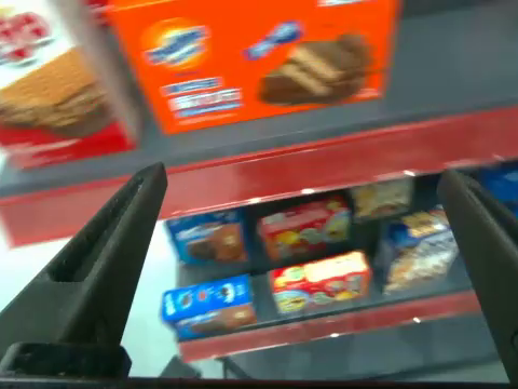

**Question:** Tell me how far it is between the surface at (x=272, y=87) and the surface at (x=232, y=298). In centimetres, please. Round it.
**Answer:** 39 cm.

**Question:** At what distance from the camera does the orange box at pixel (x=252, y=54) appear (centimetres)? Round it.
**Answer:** 26 cm.

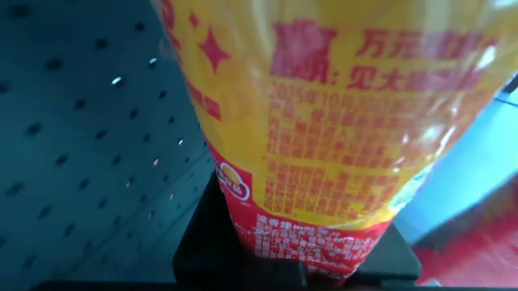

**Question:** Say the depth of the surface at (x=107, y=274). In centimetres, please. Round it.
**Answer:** 23 cm.

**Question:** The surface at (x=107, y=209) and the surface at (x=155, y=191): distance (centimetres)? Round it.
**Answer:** 4 cm.

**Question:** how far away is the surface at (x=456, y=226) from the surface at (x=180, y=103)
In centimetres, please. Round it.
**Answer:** 32 cm.

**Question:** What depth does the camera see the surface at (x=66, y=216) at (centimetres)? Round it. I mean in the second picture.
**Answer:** 17 cm.

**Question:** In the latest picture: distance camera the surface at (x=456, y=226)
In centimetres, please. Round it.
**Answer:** 29 cm.

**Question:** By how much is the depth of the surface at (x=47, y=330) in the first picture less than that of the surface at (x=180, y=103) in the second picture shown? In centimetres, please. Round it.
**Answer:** 14 cm.

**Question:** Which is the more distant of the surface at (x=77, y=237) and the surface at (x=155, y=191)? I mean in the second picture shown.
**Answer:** The surface at (x=155, y=191).

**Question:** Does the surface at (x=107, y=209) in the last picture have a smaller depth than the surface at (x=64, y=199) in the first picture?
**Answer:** Yep.

